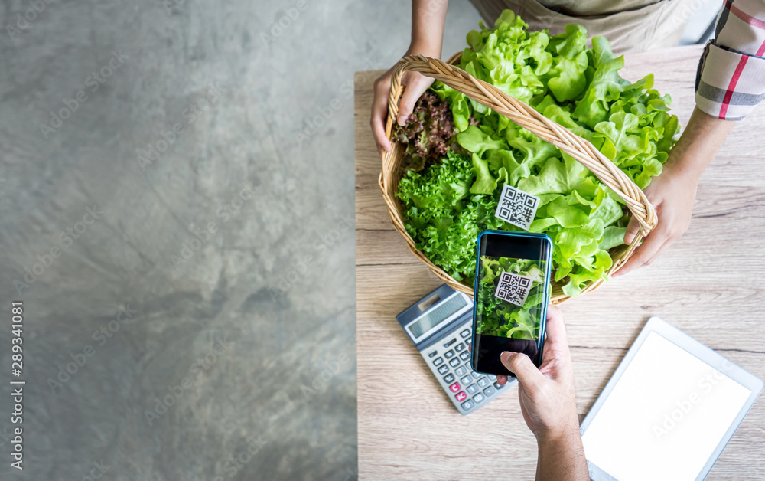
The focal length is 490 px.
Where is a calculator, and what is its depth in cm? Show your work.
Location: (450, 347)
Endpoints: (424, 296), (481, 407)
Size in pixels = sqrt((481 - 424)**2 + (407 - 296)**2) = 125 px
True size ~ 17.6 cm
Distance = focal length * true size / size in pixels = 490 * 17.6 / 125 = 69.0 cm
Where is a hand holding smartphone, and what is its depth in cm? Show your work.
Location: (509, 298)
Endpoints: (499, 374), (519, 232)
Size in pixels = sqrt((519 - 499)**2 + (374 - 232)**2) = 143 px
True size ~ 17.3 cm
Distance = focal length * true size / size in pixels = 490 * 17.3 / 143 = 59.3 cm
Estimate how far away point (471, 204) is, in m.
0.614
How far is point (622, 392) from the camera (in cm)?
66.8
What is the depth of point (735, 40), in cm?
51.1
